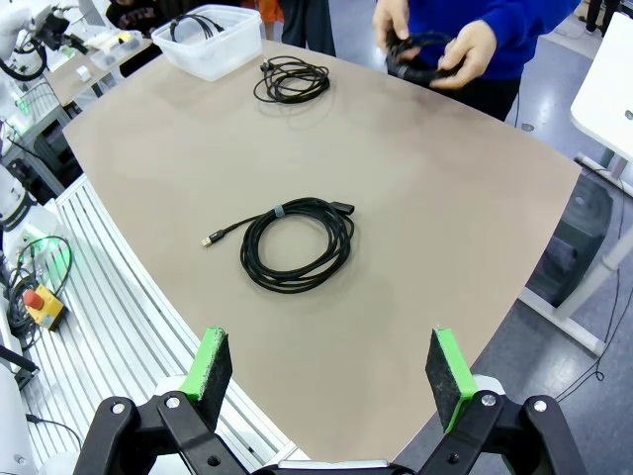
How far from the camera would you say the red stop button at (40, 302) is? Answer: 0.609 m.
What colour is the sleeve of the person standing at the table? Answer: The sleeve is blue.
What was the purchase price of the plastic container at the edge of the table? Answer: The photo cannot show that.
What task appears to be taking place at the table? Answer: Cables appear to be being coiled or arranged on the table.
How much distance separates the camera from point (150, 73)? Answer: 0.923 m.
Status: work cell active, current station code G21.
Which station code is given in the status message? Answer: Station code G21.
